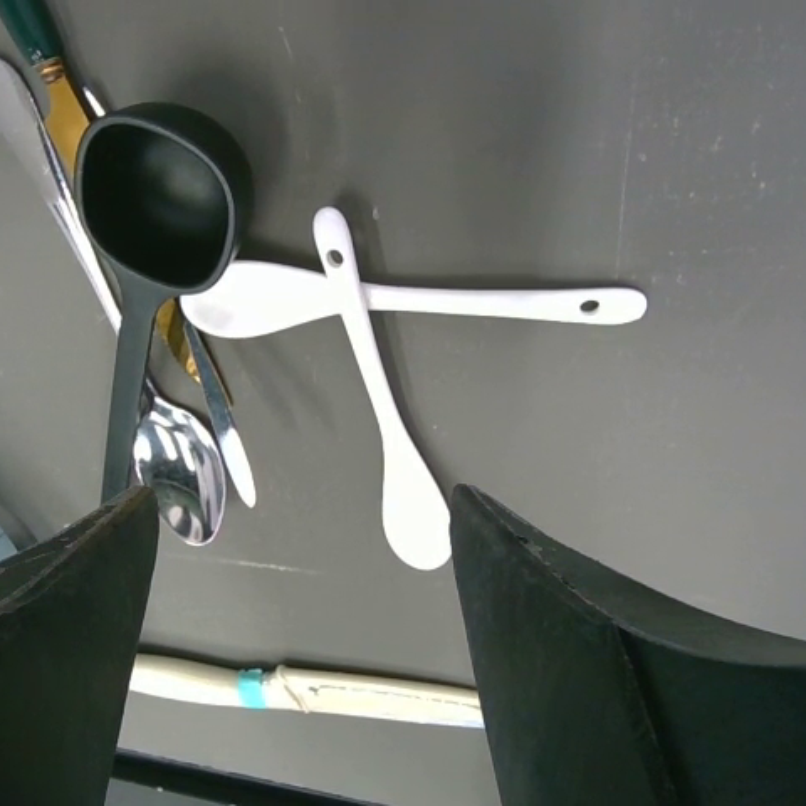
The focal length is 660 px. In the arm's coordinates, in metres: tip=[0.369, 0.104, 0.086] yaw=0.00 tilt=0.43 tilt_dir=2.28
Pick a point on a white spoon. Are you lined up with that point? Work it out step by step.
White spoon: at (413, 504)
Spot straight below the gripper: (363, 373)
Error right in the image: about 0.020 m
Error up in the image: about -0.049 m
Image right, in the arm's axes = (cos(yaw), sin(yaw)) = (cos(0.00), sin(0.00)) = (1.000, 0.000)
Image up, in the arm's axes = (-sin(yaw), cos(yaw)) = (0.000, 1.000)
Move = error right * image right + error up * image up = 0.020 * (1.000, 0.000) + (-0.049) * (0.000, 1.000) = (0.020, -0.049) m
New position = tip + move = (0.369, 0.104) + (0.020, -0.049) = (0.389, 0.055) m
Length of the move = sqrt(0.020^2 + (-0.049)^2) = 0.053 m
Lined up (within 0.02 m)? 0.053 >= 0.02, so no
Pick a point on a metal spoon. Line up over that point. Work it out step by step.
Metal spoon: at (175, 452)
Spot straight below the gripper: (363, 373)
Error right in the image: about -0.067 m
Error up in the image: about -0.043 m
Image right, in the arm's axes = (cos(yaw), sin(yaw)) = (cos(0.00), sin(0.00)) = (1.000, 0.000)
Image up, in the arm's axes = (-sin(yaw), cos(yaw)) = (0.000, 1.000)
Move = error right * image right + error up * image up = -0.067 * (1.000, 0.000) + (-0.043) * (0.000, 1.000) = (-0.067, -0.043) m
New position = tip + move = (0.369, 0.104) + (-0.067, -0.043) = (0.302, 0.061) m
Length of the move = sqrt((-0.067)^2 + (-0.043)^2) = 0.080 m
Lined up before moving (within 0.02 m)? 0.080 >= 0.02, so no
